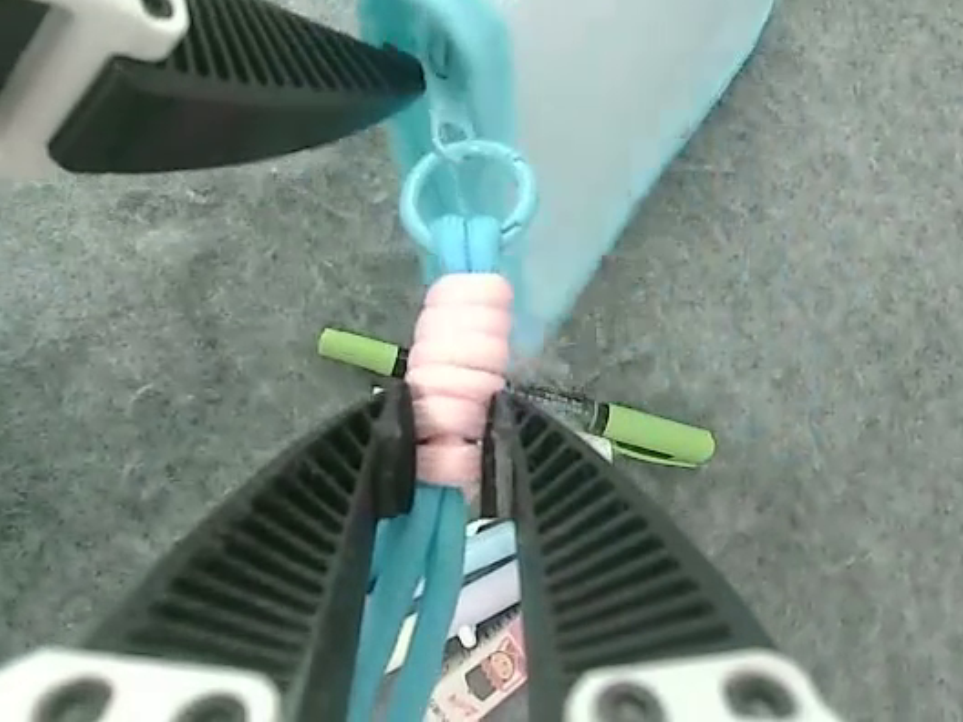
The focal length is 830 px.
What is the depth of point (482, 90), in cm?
18.1
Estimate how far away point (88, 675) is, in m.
0.07
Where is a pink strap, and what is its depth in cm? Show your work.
Position in the image: (458, 349)
Opposite edges: (437, 482), (473, 275)
Apparent size = √((473 − 437)² + (482 − 275)²) = 210 px
Physical size ≈ 3.5 cm
Depth = focal length × physical size / apparent size = 830 × 3.5 / 210 = 13.8 cm
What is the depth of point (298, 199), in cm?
29.3
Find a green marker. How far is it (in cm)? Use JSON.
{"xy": [633, 431], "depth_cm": 28.6}
